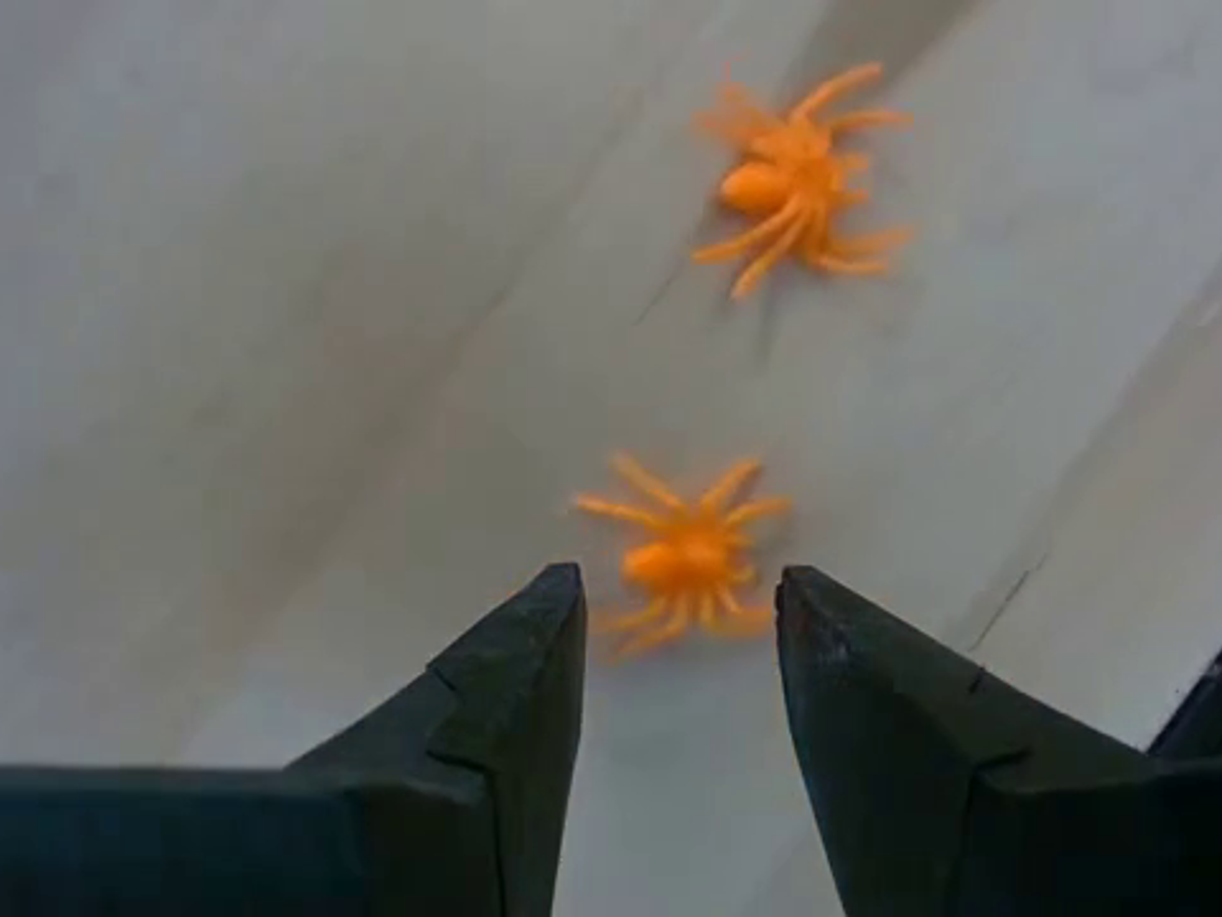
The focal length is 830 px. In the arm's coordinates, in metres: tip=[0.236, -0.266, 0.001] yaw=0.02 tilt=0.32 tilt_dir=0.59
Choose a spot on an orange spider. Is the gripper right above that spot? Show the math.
Orange spider: pixel (686, 554)
Going straight down, the gripper lands at: (670, 590)
Offset right in the picture ≈ 0.002 m
Offset up in the picture ≈ 0.006 m
Picture right, in the arm's axes = (cos(yaw), sin(yaw)) = (cos(0.02), sin(0.02)) = (1.000, 0.020)
Picture up, in the arm's axes = (-sin(yaw), cos(yaw)) = (-0.020, 1.000)
Move = offset right × picture right + offset up × picture up = 0.002 × (1.000, 0.020) + 0.006 × (-0.020, 1.000) = (0.002, 0.006) m
Goal = tip + move = (0.236, -0.266) + (0.002, 0.006) = (0.238, -0.260) m
Length of the move = √(0.002² + 0.006²) = 0.006 m
Lined up (within 0.02 m)? 0.006 < 0.02, so yes
